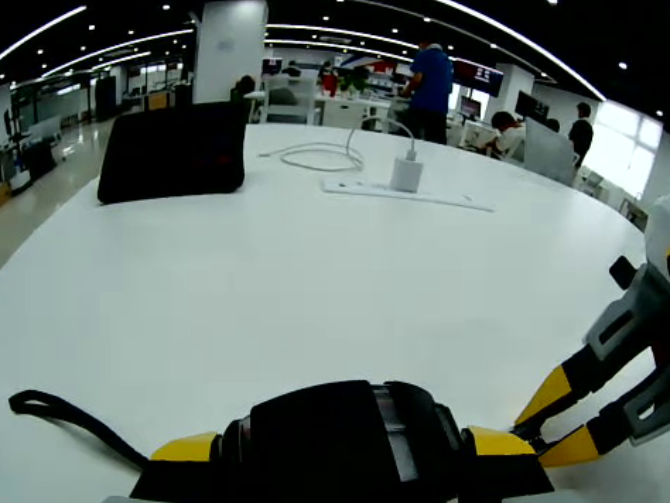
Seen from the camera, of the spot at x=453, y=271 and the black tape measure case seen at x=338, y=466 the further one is the spot at x=453, y=271.
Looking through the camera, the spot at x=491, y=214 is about forty-seven centimetres away.
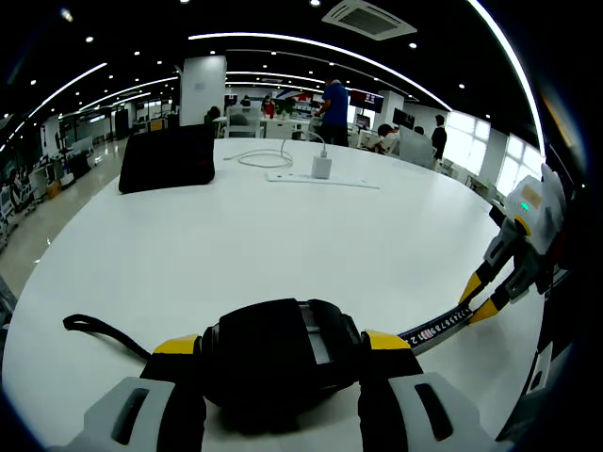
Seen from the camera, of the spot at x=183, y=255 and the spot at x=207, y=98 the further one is the spot at x=207, y=98.
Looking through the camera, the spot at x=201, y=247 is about twenty-three centimetres away.
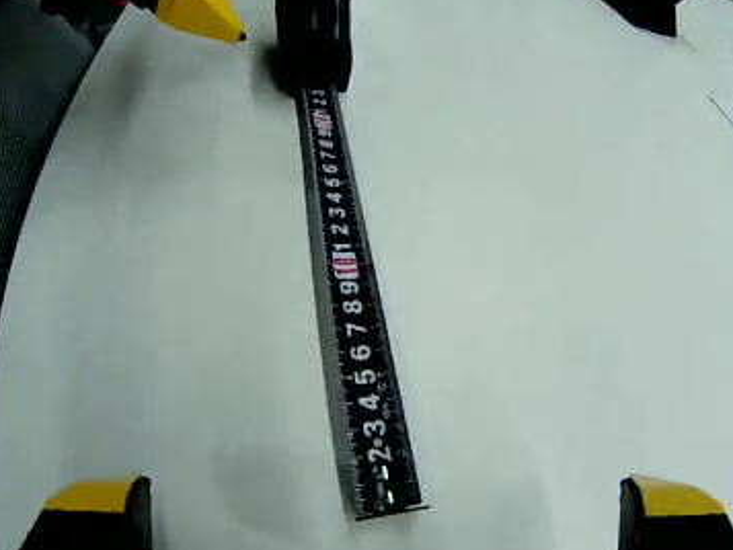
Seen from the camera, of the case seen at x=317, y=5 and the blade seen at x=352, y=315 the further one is the case.
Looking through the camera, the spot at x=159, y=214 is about twenty-one centimetres away.
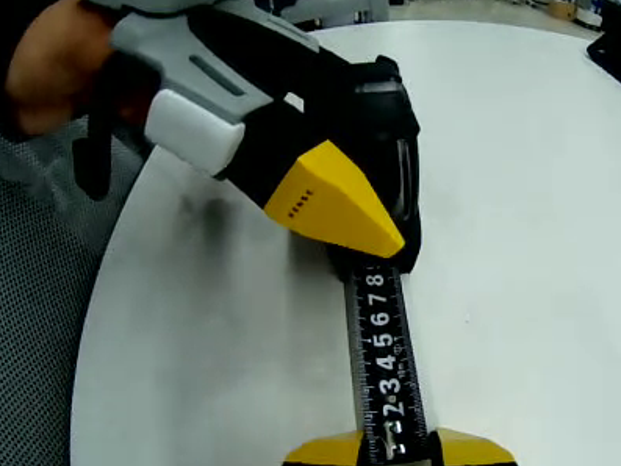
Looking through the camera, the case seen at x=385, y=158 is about twelve centimetres away.
